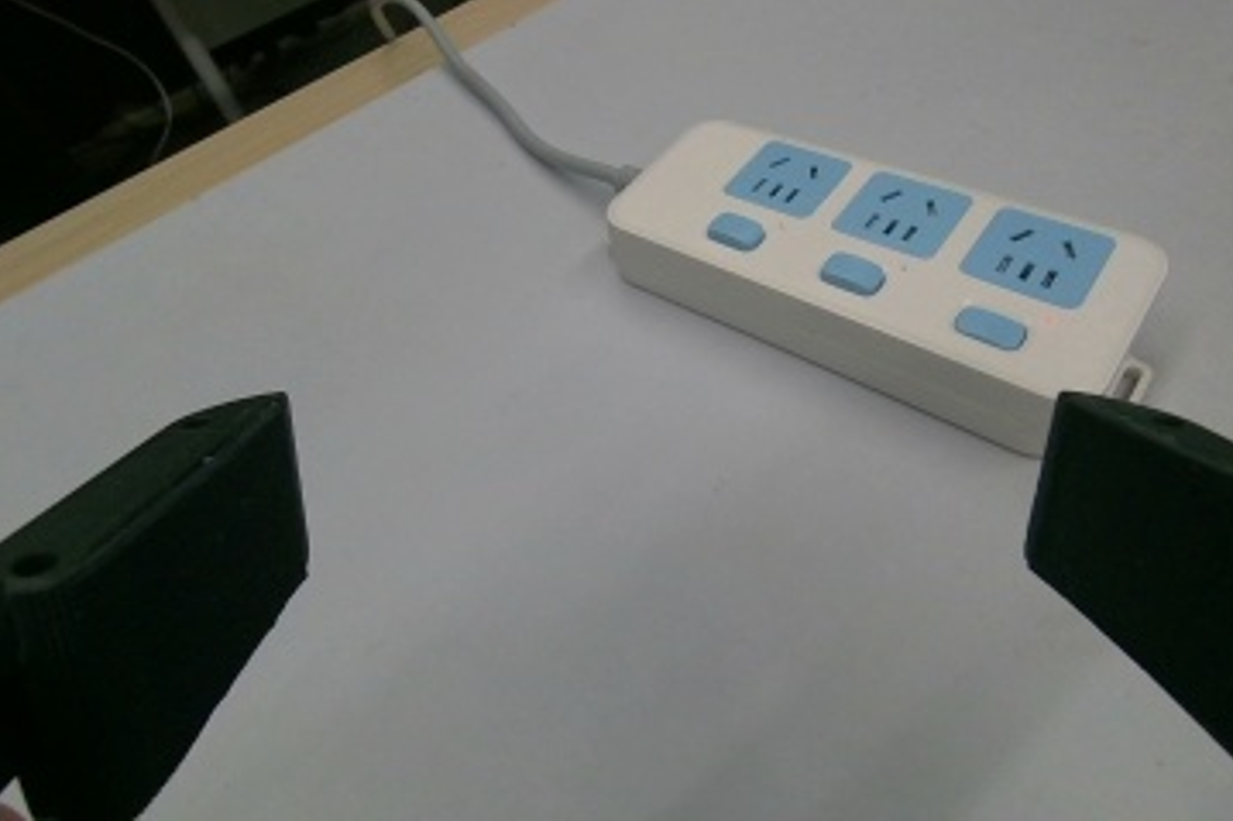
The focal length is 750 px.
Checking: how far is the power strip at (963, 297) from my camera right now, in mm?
The depth is 217 mm.
